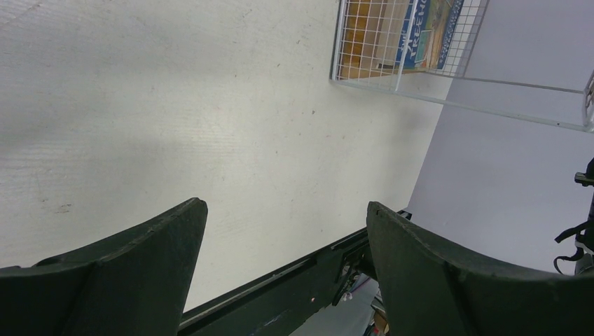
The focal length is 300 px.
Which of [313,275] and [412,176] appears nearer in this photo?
[313,275]

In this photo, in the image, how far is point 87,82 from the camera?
0.583 ft

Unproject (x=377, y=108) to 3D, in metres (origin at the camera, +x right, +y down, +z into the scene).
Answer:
(0.133, -0.103, 0.491)

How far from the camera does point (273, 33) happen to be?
27.2cm

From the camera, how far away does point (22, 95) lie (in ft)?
0.518

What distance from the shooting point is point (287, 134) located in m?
0.339

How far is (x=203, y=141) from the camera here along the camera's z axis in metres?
0.256

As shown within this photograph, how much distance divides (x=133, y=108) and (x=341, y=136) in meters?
0.289

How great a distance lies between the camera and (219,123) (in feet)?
0.861

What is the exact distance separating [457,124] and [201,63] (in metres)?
0.772

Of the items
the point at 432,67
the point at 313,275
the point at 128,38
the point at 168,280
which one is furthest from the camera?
the point at 313,275

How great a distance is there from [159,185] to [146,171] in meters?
0.017

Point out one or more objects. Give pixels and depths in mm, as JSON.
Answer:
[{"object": "shelf", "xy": [364, 42], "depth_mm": 332}]

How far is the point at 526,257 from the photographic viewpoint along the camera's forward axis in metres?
0.737

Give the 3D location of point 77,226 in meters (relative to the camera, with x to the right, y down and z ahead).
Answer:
(-0.147, 0.037, 0.202)

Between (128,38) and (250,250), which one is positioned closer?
(128,38)

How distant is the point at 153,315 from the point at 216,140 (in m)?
0.187

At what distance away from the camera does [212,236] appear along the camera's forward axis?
30.5 centimetres
